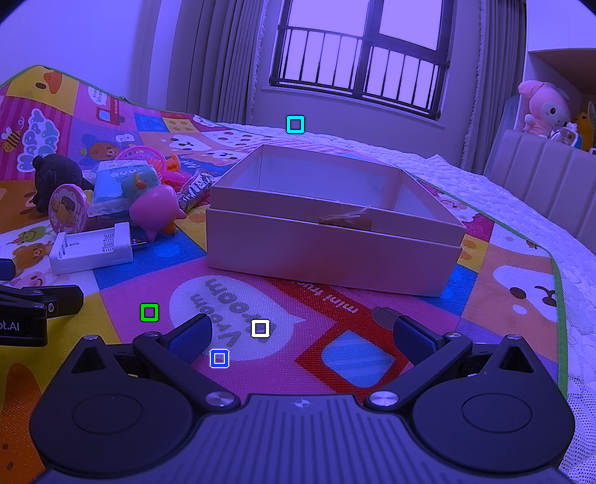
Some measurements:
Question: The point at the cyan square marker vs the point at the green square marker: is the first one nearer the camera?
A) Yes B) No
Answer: B

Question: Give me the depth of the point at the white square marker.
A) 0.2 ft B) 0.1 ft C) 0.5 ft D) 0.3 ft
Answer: C

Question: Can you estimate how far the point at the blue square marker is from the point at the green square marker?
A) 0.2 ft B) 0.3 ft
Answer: A

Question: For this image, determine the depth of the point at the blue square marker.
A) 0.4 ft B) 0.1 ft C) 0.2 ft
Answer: A

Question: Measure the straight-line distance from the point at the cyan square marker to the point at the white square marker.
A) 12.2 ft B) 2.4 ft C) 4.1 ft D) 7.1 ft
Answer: D

